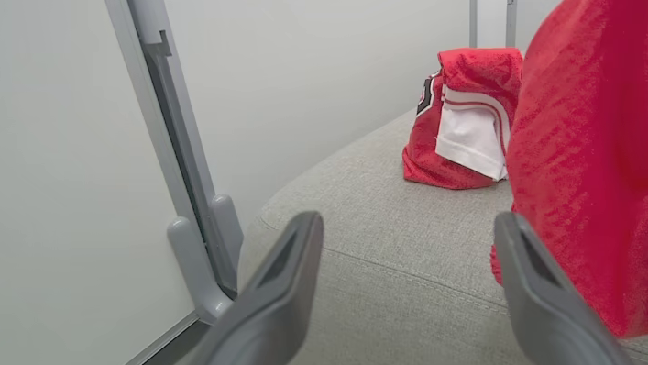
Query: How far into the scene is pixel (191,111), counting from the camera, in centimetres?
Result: Looks like 71.7 centimetres.
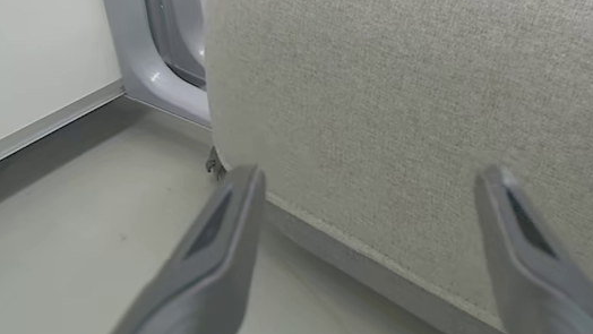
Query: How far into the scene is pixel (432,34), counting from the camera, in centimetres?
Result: Looks like 27.4 centimetres.
